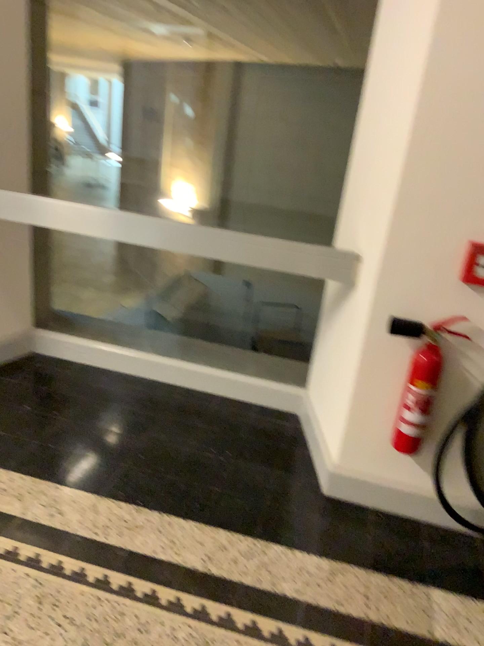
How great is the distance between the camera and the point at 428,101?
5.47ft

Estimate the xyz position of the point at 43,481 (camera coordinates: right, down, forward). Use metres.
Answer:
(-0.77, 0.62, 2.05)

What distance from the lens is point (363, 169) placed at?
6.73 feet

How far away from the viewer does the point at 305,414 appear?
2.57 metres

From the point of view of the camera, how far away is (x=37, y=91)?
2598mm

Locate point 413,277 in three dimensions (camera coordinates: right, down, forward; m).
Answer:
(0.59, -0.15, 1.86)

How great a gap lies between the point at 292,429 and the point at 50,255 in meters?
1.56

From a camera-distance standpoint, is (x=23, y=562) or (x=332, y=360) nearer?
(x=23, y=562)

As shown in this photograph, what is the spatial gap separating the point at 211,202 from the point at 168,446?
1.15m

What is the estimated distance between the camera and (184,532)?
1.89 meters

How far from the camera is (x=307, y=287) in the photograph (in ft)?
8.71

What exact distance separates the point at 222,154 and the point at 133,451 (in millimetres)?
1386

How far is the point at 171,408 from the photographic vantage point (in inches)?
104

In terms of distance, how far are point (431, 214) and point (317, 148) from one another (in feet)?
2.48

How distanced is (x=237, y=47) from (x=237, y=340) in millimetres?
1460

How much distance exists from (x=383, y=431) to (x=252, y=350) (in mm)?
1079

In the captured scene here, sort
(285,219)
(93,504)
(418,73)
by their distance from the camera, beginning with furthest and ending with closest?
(285,219)
(93,504)
(418,73)

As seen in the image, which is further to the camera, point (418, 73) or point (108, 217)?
point (108, 217)

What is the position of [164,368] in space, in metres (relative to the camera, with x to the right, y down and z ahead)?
(-0.42, 0.25, 2.86)

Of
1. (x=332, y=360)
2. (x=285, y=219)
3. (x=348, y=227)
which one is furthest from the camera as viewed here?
(x=285, y=219)

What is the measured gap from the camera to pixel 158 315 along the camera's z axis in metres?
3.23

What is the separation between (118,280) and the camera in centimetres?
280

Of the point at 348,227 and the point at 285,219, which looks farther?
the point at 285,219
